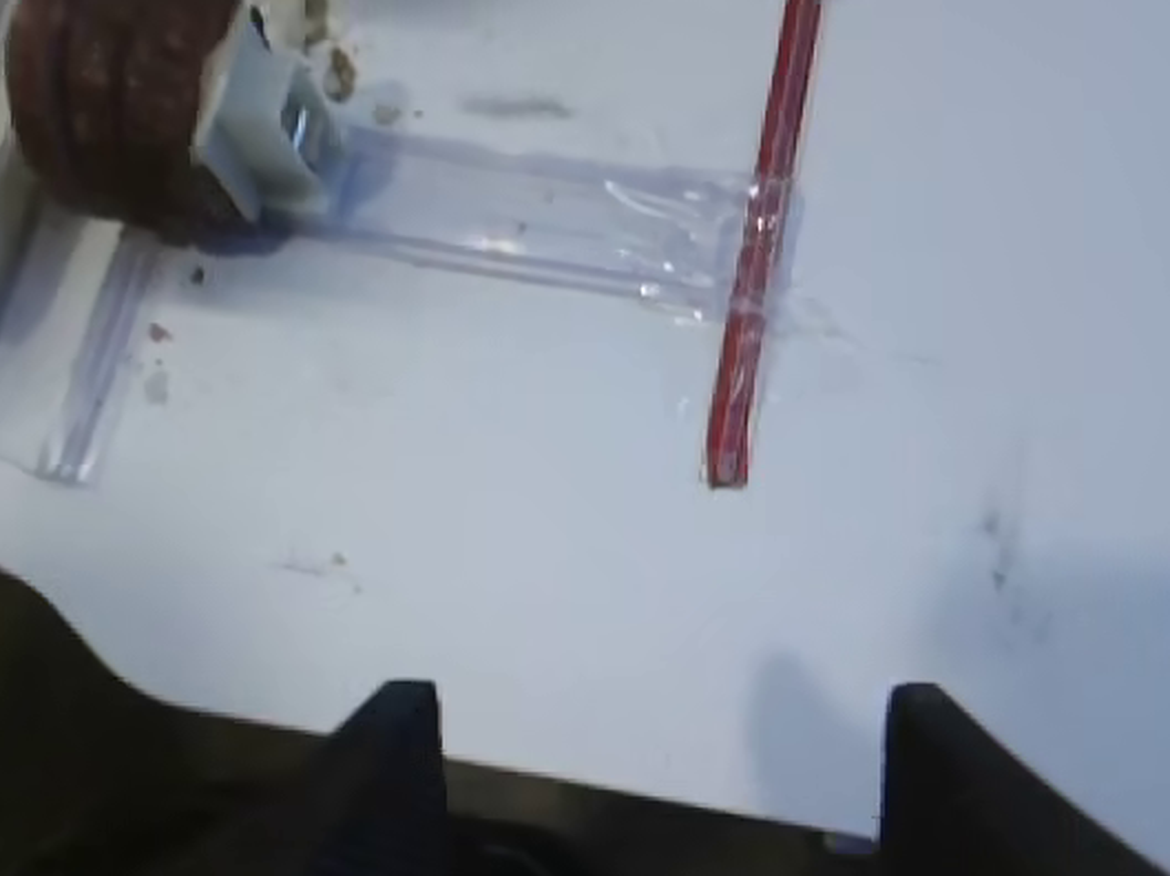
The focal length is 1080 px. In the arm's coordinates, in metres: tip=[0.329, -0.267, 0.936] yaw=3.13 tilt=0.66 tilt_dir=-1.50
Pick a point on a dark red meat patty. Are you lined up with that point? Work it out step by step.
Dark red meat patty: pixel (118, 82)
Going straight down, the gripper lands at: (696, 772)
Gap right in the image ≈ -0.127 m
Gap up in the image ≈ 0.149 m
Image right, in the arm's axes = (cos(yaw), sin(yaw)) = (cos(3.13), sin(3.13)) = (-1.000, 0.012)
Image up, in the arm's axes = (-sin(yaw), cos(yaw)) = (-0.012, -1.000)
Move = gap right * image right + gap up * image up = -0.127 * (-1.000, 0.012) + 0.149 * (-0.012, -1.000) = (0.125, -0.151) m
New position = tip + move = (0.329, -0.267) + (0.125, -0.151) = (0.454, -0.418) m
Distance to move = sqrt(0.125^2 + (-0.151)^2) = 0.196 m
Lined up (within 0.02 m)? 0.196 >= 0.02, so no
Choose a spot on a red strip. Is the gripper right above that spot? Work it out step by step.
Red strip: pixel (759, 235)
Going straight down, the gripper lands at: (696, 772)
Gap right in the image ≈ 0.018 m
Gap up in the image ≈ 0.140 m
Image right, in the arm's axes = (cos(yaw), sin(yaw)) = (cos(3.13), sin(3.13)) = (-1.000, 0.012)
Image up, in the arm's axes = (-sin(yaw), cos(yaw)) = (-0.012, -1.000)
Move = gap right * image right + gap up * image up = 0.018 * (-1.000, 0.012) + 0.140 * (-0.012, -1.000) = (-0.020, -0.140) m
New position = tip + move = (0.329, -0.267) + (-0.020, -0.140) = (0.309, -0.407) m
Distance to move = sqrt((-0.020)^2 + (-0.140)^2) = 0.141 m
Lined up (within 0.02 m)? 0.141 >= 0.02, so no
